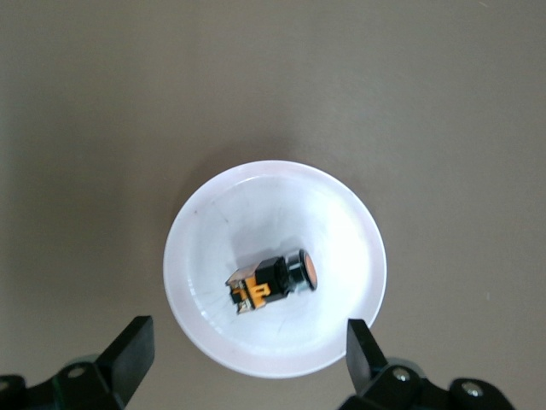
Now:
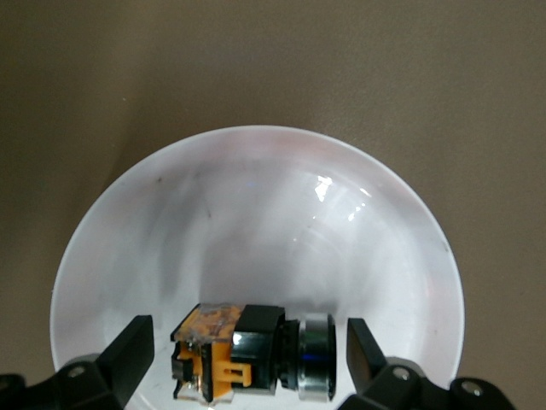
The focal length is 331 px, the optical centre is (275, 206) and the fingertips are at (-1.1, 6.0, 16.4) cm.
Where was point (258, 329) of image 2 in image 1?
[265, 267]
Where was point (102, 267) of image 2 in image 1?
[183, 266]
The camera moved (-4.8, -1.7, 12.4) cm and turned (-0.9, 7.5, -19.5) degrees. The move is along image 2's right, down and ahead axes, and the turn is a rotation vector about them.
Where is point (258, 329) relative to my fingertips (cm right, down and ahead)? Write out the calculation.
Same point in image 1: (265, 267)
Lens distortion: small
With the camera's turn undone = (265, 267) rotated by (0.9, -7.5, 19.5) degrees = (203, 248)
Shift in y = 248 − 329 = -81 px
Pixels from centre = 248 − 206 = 42 px
Depth = (focal length × move down − pixels from centre × move ahead) ÷ shift = (331 × (-1.7) − 42 × 12.4) ÷ (-81) = (-562.7 − 520.8) ÷ (-81) = -1083.5 ÷ (-81) = 13.4 cm
Right of the camera = (x − centre x) × depth ÷ focal length = (258 − 275) × 13.4 ÷ 331 = -0.7 cm
Down from the camera = (y − centre y) × depth ÷ focal length = (329 − 206) × 13.4 ÷ 331 = 5.0 cm
From the fingertips = (right, down, depth) − fingertips = (-0.7, 5.0, 13.4) − (-1.1, 6.0, 16.4) = (0.4, -1.0, -3.0) cm
Between the fingers? maybe
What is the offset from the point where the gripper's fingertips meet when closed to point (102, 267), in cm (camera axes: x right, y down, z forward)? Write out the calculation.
Same point in image 1: (183, 266)
Lens distortion: small
With the camera's turn undone = (183, 266) rotated by (0.9, -7.5, 19.5) degrees = (120, 220)
Shift in y = 220 − 267 = -47 px
Pixels from centre = 220 − 206 = 14 px
Depth = (focal length × move down − pixels from centre × move ahead) ÷ shift = (331 × (-1.7) − 14 × 12.4) ÷ (-47) = (-562.7 − 173.6) ÷ (-47) = -736.3 ÷ (-47) = 15.7 cm
Right of the camera = (x − centre x) × depth ÷ focal length = (102 − 275) × 15.7 ÷ 331 = -8.2 cm
Down from the camera = (y − centre y) × depth ÷ focal length = (267 − 206) × 15.7 ÷ 331 = 2.9 cm
From the fingertips = (right, down, depth) − fingertips = (-8.2, 2.9, 15.7) − (-1.1, 6.0, 16.4) = (-7.1, -3.1, -0.7) cm
Between the fingers? no
